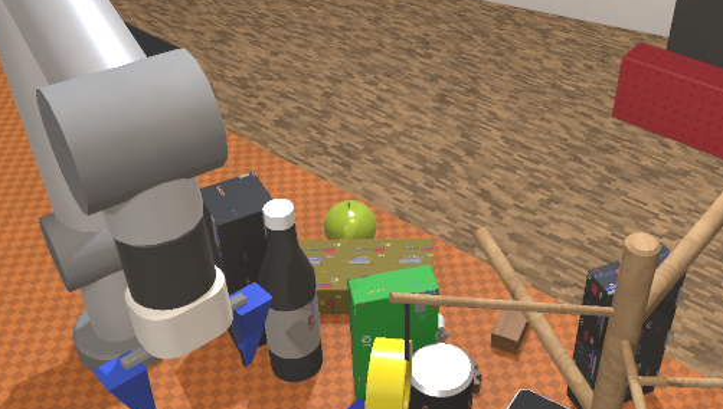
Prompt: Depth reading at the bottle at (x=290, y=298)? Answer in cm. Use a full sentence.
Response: The z-distance from the camera to the bottle at (x=290, y=298) is 87.4 cm.

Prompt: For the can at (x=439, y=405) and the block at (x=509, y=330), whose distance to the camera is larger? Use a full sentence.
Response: In terms of distance to the camera, between the can at (x=439, y=405) and the block at (x=509, y=330) the larger belongs to the block.

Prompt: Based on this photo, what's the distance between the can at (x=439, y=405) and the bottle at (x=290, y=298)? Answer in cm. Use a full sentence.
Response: The can at (x=439, y=405) and the bottle at (x=290, y=298) sit about 19.3 cm from each other.

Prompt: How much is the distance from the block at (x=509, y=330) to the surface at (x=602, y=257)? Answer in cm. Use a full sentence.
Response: Taking depth into account, the block at (x=509, y=330) and the surface at (x=602, y=257) are 134.5 cm apart.

